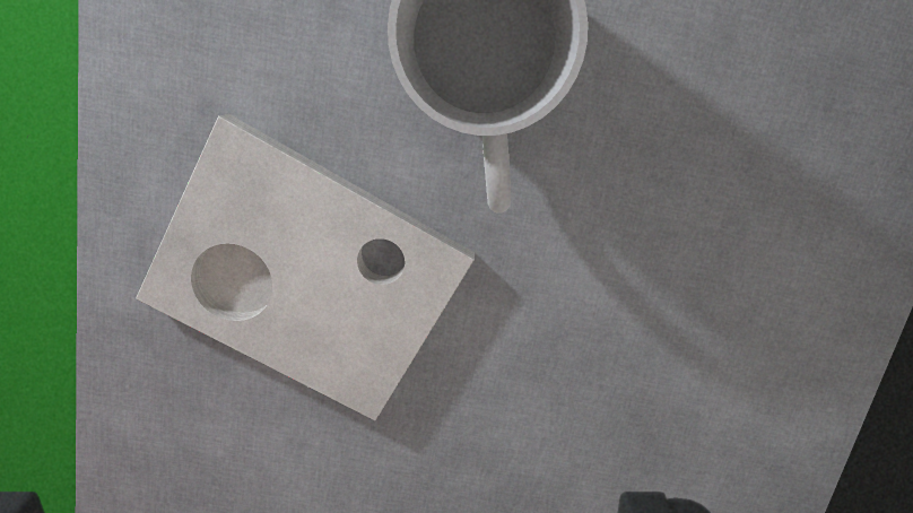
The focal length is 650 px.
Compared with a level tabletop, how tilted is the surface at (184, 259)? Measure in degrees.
0
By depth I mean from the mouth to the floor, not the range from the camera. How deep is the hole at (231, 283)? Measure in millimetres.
12
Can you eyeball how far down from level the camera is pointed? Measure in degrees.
74
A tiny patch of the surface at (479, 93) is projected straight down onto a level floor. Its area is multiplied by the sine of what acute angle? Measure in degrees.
90
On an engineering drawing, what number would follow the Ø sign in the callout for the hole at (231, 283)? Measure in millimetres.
41
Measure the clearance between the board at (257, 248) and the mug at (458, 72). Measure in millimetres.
37
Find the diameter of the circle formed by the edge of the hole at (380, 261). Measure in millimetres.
24
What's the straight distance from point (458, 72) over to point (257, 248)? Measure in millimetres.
130
